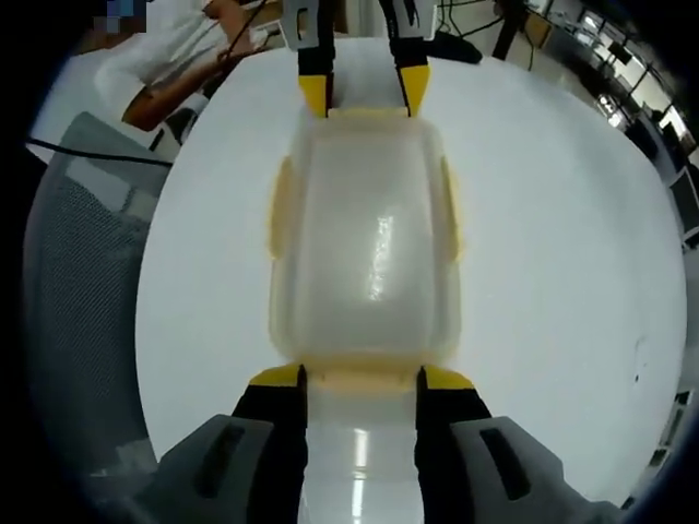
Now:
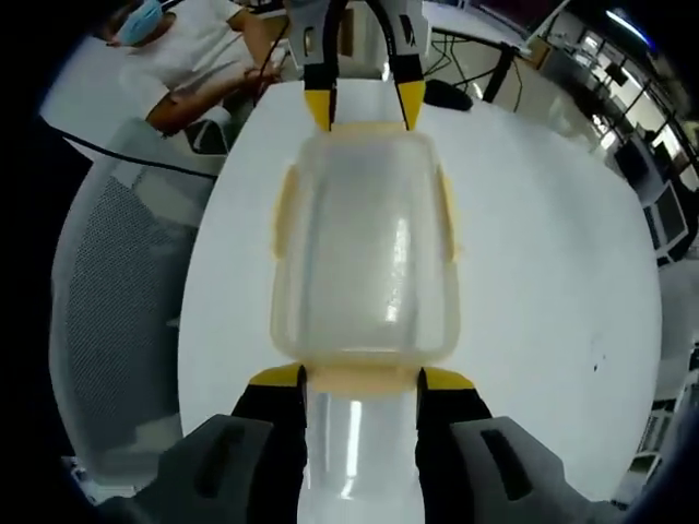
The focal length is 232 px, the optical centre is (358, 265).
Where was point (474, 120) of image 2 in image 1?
[484, 77]
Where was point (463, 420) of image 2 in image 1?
on the gripper
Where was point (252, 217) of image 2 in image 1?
[201, 204]
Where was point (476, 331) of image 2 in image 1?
[515, 353]
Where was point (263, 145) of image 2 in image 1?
[224, 118]
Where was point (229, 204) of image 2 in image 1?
[180, 192]
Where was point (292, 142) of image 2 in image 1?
[256, 108]
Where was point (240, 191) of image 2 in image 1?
[193, 174]
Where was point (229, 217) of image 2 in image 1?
[179, 208]
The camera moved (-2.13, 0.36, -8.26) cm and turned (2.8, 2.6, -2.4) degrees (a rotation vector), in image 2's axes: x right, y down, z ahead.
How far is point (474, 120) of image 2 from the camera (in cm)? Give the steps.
In image 1: (484, 77)
Lens distortion: too large to triangulate
Depth ≈ 30.2 cm
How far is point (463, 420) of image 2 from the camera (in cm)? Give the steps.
In image 1: it moves with the camera, so can't triangulate
Depth ≈ 5.8 cm
